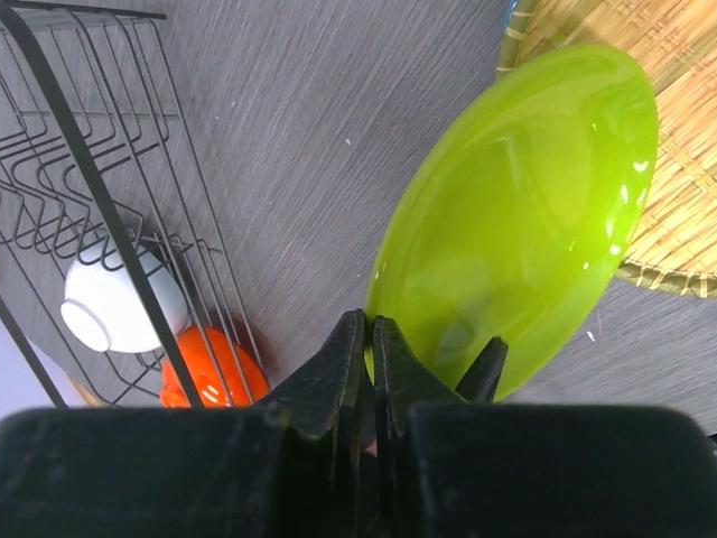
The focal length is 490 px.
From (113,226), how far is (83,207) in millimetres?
270

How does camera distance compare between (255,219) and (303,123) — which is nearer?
(303,123)

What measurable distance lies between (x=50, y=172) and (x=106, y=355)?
0.821 ft

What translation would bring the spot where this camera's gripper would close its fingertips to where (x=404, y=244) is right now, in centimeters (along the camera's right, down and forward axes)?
(1.0, -2.4, -1.4)

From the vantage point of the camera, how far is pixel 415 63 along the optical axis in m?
0.26

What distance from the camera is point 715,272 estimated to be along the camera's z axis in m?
0.21

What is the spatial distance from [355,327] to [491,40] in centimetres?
18.1

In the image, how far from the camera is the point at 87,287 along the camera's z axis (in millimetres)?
422

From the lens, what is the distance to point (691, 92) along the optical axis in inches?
7.48

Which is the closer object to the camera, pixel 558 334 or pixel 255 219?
pixel 558 334

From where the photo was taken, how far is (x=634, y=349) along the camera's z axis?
0.935 feet

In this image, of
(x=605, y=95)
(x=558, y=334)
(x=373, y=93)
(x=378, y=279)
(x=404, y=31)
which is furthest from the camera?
(x=373, y=93)

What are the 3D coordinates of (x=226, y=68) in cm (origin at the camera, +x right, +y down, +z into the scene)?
(-8.7, -13.3, 32.6)

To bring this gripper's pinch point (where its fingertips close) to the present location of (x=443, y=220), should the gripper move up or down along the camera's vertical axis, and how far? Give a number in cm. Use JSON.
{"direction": "up", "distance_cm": 3.3}

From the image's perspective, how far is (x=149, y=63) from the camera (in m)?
0.36

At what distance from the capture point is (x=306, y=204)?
0.35 metres

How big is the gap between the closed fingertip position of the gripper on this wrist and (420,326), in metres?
0.03

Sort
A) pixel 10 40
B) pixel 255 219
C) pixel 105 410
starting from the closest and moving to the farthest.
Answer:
pixel 105 410 → pixel 255 219 → pixel 10 40

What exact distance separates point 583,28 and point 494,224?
0.10m

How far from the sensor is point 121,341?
443 millimetres

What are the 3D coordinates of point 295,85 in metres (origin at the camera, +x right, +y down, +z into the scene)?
(-0.040, -0.115, 0.306)

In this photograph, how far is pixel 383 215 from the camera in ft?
1.07

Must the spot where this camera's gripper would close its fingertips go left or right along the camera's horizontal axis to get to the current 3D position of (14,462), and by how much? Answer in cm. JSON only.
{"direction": "left", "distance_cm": 2.6}

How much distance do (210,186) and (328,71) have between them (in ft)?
0.51

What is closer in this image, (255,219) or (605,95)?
(605,95)

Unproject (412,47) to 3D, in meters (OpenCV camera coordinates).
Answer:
(0.029, -0.118, 0.257)

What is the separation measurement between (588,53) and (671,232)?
11.2 centimetres
